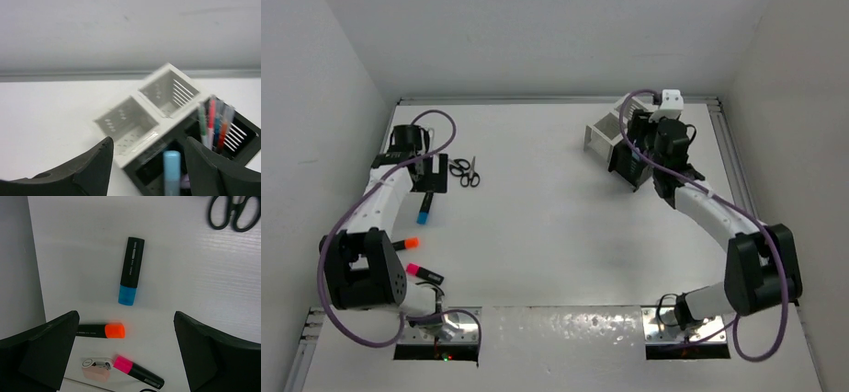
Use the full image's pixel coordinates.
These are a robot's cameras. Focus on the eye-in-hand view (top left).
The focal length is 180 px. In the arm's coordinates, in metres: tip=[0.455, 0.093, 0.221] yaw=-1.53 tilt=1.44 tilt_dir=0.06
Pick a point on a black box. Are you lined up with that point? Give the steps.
Black box: at (243, 136)
Spot straight below the gripper: (161, 194)
Offset right in the image ≈ 0.135 m
Offset up in the image ≈ 0.066 m
Image right, in the arm's axes = (cos(yaw), sin(yaw)) = (cos(-1.53), sin(-1.53)) = (0.041, -0.999)
Image up, in the arm's axes = (-sin(yaw), cos(yaw)) = (0.999, 0.041)
Move = offset right * image right + offset up * image up = 0.135 * (0.041, -0.999) + 0.066 * (0.999, 0.041) = (0.071, -0.132) m
New position = tip + move = (0.455, 0.093) + (0.071, -0.132) = (0.526, -0.039) m
Distance to move = sqrt(0.071^2 + (-0.132)^2) = 0.150 m
Lined up (within 0.02 m)? 0.150 >= 0.02, so no
